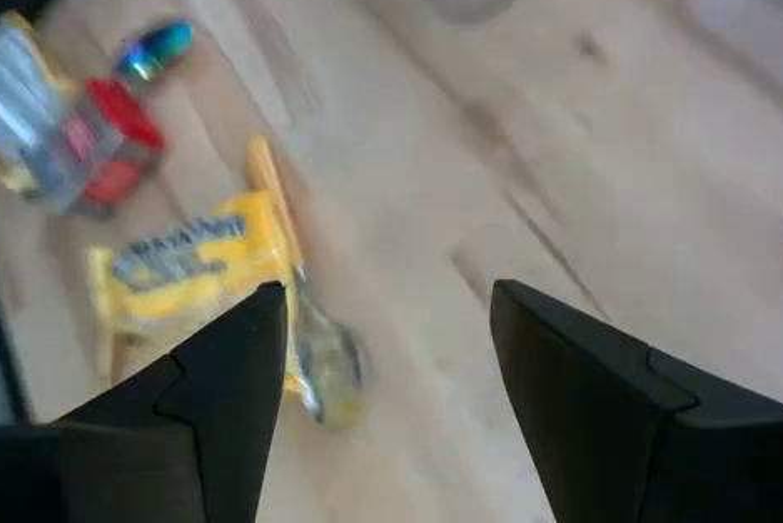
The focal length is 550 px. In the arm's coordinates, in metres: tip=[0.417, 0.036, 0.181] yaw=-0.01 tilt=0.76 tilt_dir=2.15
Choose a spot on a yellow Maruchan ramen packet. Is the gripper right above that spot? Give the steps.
Yellow Maruchan ramen packet: pixel (182, 273)
Going straight down, the gripper lands at: (547, 339)
Offset right in the image: about -0.195 m
Offset up in the image: about 0.040 m
Image right, in the arm's axes = (cos(yaw), sin(yaw)) = (cos(-0.01), sin(-0.01)) = (1.000, -0.010)
Image up, in the arm's axes = (-sin(yaw), cos(yaw)) = (0.010, 1.000)
Move = offset right * image right + offset up * image up = -0.195 * (1.000, -0.010) + 0.040 * (0.010, 1.000) = (-0.195, 0.042) m
Target = tip + move = (0.417, 0.036) + (-0.195, 0.042) = (0.222, 0.078) m
Distance to move = sqrt((-0.195)^2 + 0.042^2) = 0.199 m
Lined up (within 0.02 m)? 0.199 >= 0.02, so no
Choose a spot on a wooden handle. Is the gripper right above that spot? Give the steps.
Wooden handle: pixel (264, 179)
Going straight down, the gripper lands at: (547, 339)
Offset right in the image: about -0.162 m
Offset up in the image: about 0.102 m
Image right, in the arm's axes = (cos(yaw), sin(yaw)) = (cos(-0.01), sin(-0.01)) = (1.000, -0.010)
Image up, in the arm's axes = (-sin(yaw), cos(yaw)) = (0.010, 1.000)
Move = offset right * image right + offset up * image up = -0.162 * (1.000, -0.010) + 0.102 * (0.010, 1.000) = (-0.161, 0.104) m
Target = tip + move = (0.417, 0.036) + (-0.161, 0.104) = (0.256, 0.140) m
Distance to move = sqrt((-0.161)^2 + 0.104^2) = 0.192 m
Lined up (within 0.02 m)? 0.192 >= 0.02, so no
